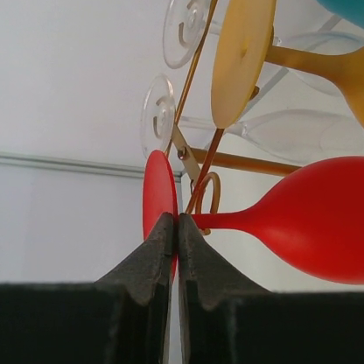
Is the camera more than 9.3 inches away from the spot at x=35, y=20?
yes
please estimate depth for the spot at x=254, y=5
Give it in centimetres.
14.0 centimetres
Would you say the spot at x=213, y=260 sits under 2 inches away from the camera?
no
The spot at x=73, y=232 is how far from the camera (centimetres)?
96.6 centimetres
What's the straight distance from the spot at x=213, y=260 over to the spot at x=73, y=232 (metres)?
0.937 metres
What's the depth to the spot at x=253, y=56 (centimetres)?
13.5 centimetres
